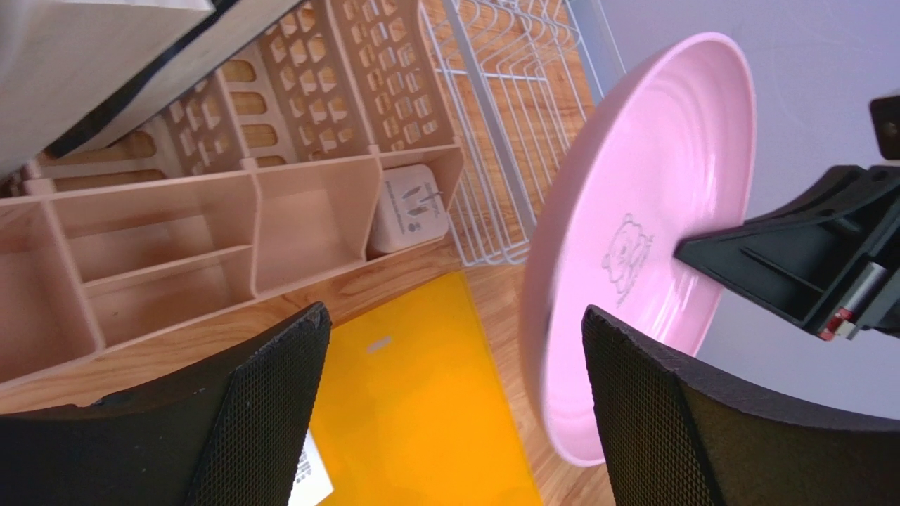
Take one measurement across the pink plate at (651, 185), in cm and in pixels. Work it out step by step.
True span: about 18.0 cm
Edges: (557, 452), (712, 33)
Span in pixels = sqrt((712 - 557)^2 + (452 - 33)^2) = 447 px
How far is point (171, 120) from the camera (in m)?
0.268
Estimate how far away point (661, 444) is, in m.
0.090
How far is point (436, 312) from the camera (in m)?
0.405
